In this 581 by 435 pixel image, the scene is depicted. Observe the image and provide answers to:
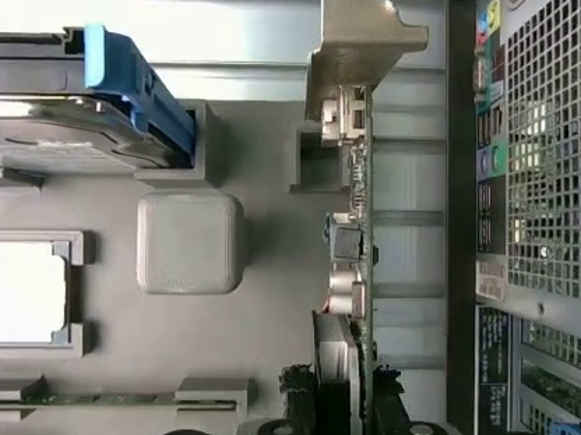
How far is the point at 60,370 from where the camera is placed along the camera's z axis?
0.294m

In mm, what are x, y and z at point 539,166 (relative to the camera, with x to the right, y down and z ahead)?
(99, -20, 215)

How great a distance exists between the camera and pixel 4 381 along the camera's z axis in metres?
0.287

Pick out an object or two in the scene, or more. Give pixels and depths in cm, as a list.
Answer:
- gpu [342,339]: 14.6 cm
- grey tray [264,304]: 29.7 cm
- silver bracket [359,34]: 12.4 cm
- open case [563,168]: 19.6 cm

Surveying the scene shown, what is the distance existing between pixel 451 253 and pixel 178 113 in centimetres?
15.5

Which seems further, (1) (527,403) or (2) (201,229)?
(1) (527,403)

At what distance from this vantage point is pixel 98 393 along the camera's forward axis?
29.2 centimetres

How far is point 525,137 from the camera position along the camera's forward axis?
22.9cm

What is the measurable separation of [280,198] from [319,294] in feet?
0.184

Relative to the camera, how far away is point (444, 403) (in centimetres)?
29.7

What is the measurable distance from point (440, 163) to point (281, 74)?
101 mm

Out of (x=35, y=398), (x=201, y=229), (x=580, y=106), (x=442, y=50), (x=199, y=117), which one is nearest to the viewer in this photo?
(x=201, y=229)

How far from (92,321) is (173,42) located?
0.519 feet

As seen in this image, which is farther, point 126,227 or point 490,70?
point 126,227

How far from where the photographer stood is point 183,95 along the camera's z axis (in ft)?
1.005

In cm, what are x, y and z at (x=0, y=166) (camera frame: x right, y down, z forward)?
(-13.6, -2.4, 26.2)

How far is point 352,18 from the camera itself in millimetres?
125

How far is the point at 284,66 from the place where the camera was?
306mm
